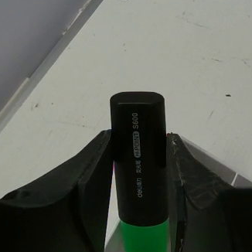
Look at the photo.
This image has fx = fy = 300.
Which of pixel (151, 205) and pixel (32, 18) is at the greater distance from the camera?
Pixel (32, 18).
Tell me the distance between the camera and the green-capped marker at pixel (138, 141).
0.135 m.
Pixel (118, 0) — depth?
0.456 m.
How far does pixel (82, 92) lie from the point of view of this shot?
0.398 m.
Now find how far the green-capped marker at pixel (138, 141) is from pixel (32, 18).
0.353 m.
Looking at this photo, is pixel (20, 7) farther from the camera than pixel (234, 146)?
Yes.
